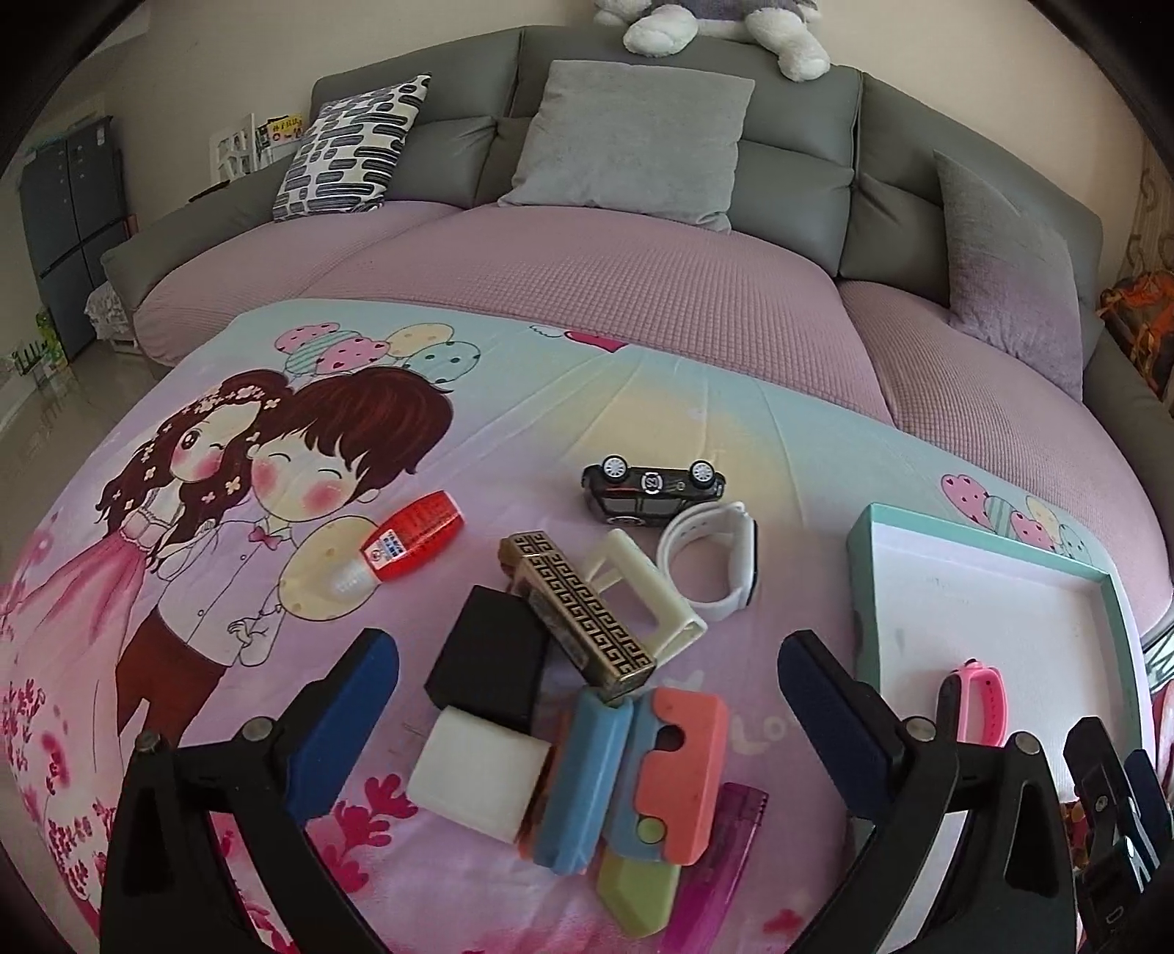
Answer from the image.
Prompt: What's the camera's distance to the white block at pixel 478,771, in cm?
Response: roughly 13.4 centimetres

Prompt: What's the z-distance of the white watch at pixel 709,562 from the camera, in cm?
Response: roughly 22.3 centimetres

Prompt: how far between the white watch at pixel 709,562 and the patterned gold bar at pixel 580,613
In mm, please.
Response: roughly 90 millimetres

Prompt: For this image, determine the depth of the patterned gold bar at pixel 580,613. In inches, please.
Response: roughly 6.3 inches

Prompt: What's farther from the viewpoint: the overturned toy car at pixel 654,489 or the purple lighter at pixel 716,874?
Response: the overturned toy car

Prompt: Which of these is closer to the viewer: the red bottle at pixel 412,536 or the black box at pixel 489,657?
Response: the black box

